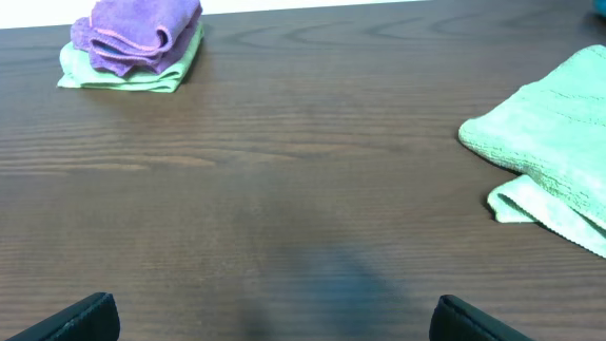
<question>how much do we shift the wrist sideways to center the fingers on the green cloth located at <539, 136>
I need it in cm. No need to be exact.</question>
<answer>24 cm to the right</answer>
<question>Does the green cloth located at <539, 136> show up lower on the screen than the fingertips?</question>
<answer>no</answer>
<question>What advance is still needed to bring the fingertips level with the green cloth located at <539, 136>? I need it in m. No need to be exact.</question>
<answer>0.23 m</answer>
